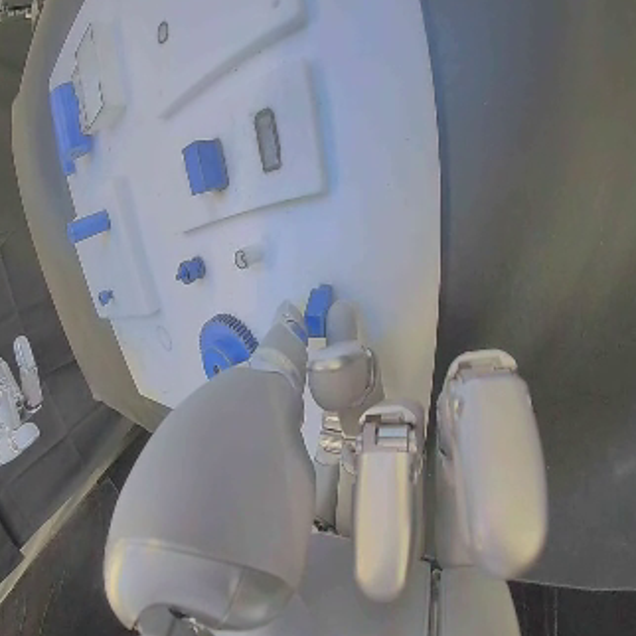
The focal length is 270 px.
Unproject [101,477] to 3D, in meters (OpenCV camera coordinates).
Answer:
(-0.949, 0.525, 0.827)

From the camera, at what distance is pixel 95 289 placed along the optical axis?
0.849 feet

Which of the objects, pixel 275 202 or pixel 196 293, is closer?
pixel 275 202

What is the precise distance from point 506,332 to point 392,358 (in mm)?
62

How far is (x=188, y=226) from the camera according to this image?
167 millimetres

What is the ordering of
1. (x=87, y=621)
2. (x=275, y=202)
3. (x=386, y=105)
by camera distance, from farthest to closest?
(x=87, y=621) > (x=275, y=202) > (x=386, y=105)

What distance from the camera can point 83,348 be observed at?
1.402ft

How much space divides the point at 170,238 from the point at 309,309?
13.0 cm

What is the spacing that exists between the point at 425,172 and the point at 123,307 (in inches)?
11.22

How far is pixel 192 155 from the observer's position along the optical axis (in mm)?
122

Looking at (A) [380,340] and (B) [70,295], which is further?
(B) [70,295]

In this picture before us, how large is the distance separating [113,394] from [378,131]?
0.56 m

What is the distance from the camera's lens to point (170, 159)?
0.514ft

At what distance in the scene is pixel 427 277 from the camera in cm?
12.2

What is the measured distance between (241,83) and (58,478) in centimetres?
143.1

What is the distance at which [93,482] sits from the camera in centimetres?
79.8

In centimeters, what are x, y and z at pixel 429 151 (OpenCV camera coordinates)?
(4.7, -5.8, 10.3)

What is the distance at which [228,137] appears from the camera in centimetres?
13.0

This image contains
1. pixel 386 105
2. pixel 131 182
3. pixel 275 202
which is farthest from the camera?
pixel 131 182

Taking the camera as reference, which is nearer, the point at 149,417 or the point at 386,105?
the point at 386,105

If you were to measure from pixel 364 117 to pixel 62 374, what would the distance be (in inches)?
52.85

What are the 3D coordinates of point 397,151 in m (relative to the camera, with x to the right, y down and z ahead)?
(0.035, -0.059, 0.109)

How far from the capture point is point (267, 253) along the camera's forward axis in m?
0.16
